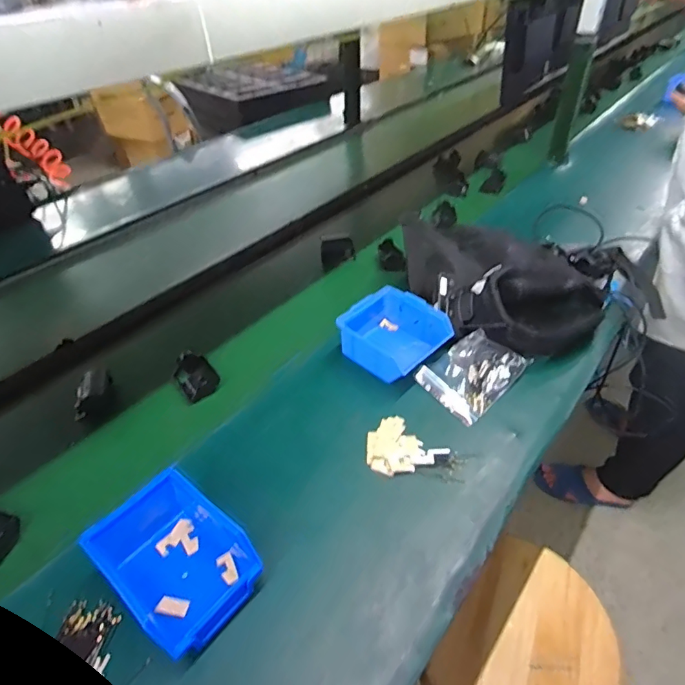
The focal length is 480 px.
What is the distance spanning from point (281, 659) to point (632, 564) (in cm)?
122.3

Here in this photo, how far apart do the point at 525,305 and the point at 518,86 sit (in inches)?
50.25

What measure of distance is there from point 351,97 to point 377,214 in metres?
0.635

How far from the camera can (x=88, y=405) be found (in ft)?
2.089

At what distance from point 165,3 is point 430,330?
51.6cm

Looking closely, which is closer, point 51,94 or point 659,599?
point 51,94

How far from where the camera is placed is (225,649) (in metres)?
0.421

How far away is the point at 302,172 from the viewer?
1447mm

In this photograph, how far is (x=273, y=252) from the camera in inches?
39.51

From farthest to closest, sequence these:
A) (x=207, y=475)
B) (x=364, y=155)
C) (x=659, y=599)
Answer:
(x=364, y=155), (x=659, y=599), (x=207, y=475)

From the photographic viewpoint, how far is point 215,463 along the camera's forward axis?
1.900 feet

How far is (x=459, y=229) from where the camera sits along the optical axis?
89.7 cm

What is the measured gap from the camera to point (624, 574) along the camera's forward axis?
4.080ft

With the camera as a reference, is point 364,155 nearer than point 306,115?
Yes

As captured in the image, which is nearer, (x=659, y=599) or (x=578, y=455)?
(x=659, y=599)

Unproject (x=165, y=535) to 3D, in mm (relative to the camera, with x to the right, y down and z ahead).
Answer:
(-188, 205, 506)

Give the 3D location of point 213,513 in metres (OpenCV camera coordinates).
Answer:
(-0.142, 0.189, 0.527)

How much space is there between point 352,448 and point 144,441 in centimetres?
26.5

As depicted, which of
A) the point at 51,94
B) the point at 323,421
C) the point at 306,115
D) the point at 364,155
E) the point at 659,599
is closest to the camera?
the point at 51,94

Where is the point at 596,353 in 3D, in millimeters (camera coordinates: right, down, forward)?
(402, 18, 756)

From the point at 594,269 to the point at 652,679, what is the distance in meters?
0.901

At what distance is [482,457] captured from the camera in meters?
0.592

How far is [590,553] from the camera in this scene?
1293mm
